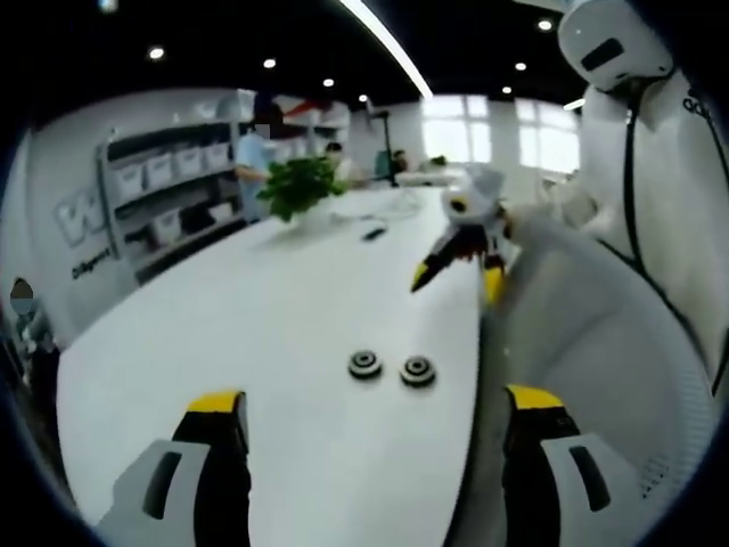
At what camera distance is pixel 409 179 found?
10.671 feet

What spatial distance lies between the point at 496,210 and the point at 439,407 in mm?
273

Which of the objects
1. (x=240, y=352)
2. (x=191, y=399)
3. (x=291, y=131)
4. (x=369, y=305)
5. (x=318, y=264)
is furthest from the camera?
(x=291, y=131)

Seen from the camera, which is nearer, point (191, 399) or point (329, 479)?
point (329, 479)

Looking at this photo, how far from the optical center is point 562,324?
0.176 meters

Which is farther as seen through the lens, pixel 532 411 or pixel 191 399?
pixel 191 399

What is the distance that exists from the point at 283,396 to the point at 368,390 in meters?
0.109

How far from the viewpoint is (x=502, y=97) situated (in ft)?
10.773

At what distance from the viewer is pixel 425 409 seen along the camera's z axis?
0.235 meters

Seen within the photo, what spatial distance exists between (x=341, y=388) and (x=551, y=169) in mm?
5348

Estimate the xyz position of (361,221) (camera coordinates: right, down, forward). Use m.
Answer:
(-0.040, -0.237, 0.982)

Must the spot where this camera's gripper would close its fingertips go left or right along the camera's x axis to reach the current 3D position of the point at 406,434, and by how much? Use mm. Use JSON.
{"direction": "right", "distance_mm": 32}

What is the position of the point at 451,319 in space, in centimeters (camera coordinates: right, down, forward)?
(12.9, 6.5, 37.2)

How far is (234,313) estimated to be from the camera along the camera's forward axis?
0.448 m

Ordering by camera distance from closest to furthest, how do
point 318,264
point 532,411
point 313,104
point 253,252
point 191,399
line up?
1. point 532,411
2. point 191,399
3. point 318,264
4. point 253,252
5. point 313,104

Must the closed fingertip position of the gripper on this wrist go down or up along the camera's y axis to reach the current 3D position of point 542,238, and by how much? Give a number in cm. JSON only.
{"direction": "up", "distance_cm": 11.2}

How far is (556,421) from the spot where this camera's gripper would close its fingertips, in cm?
8.7

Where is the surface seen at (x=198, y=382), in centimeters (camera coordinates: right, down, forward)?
(-26.6, 15.9, 28.0)

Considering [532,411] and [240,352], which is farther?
[240,352]

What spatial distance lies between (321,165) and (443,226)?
19.86 inches

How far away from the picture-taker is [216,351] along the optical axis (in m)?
0.344

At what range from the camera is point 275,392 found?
27.2 cm

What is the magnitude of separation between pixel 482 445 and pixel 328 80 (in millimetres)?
4599

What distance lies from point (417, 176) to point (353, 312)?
333.3 centimetres

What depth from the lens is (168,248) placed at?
1.572 m

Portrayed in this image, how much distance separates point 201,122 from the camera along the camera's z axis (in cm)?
150.6

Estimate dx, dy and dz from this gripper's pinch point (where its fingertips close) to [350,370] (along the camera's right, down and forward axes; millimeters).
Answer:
(-30, 55, 170)
